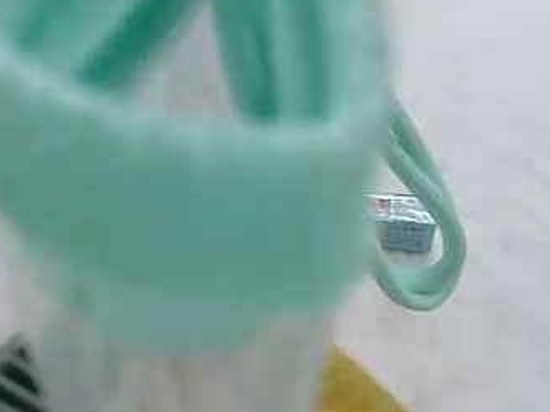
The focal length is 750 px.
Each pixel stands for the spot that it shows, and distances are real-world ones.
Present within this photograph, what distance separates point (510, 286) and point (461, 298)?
0.063 feet

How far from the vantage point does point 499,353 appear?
0.273 metres

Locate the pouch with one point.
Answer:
(171, 178)

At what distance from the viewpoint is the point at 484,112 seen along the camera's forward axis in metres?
0.357

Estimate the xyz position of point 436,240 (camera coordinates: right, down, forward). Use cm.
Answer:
(6.3, 1.3, 30.5)

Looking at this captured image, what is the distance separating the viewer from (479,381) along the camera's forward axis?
266mm

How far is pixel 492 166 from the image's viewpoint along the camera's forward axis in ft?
1.092

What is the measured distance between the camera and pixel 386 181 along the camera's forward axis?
32.1 centimetres

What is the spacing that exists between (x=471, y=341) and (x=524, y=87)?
14.7cm

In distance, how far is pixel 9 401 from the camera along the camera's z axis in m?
0.098

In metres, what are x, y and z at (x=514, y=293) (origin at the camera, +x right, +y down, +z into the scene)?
(0.087, 0.031, 0.290)

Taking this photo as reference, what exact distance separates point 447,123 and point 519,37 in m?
0.078

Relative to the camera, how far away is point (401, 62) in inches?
15.10

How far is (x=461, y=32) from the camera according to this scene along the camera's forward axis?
39.9cm

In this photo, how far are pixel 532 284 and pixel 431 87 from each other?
0.387ft
